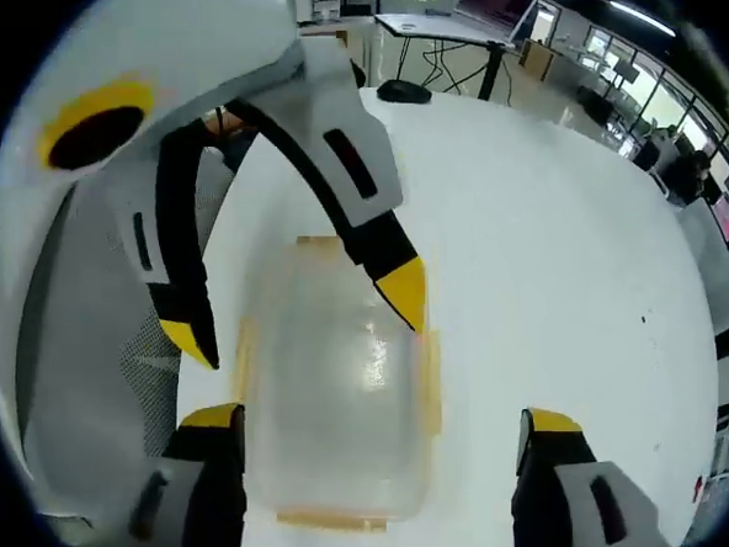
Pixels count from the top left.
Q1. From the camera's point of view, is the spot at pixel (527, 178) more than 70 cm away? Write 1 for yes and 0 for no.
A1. 0

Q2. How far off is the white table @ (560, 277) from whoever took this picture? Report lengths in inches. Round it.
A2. 9

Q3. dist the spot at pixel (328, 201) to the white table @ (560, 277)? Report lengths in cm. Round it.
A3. 28

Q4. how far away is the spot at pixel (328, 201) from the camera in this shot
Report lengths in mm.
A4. 89

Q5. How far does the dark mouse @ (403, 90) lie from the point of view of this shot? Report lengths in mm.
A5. 395

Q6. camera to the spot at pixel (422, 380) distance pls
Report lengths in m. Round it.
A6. 0.20

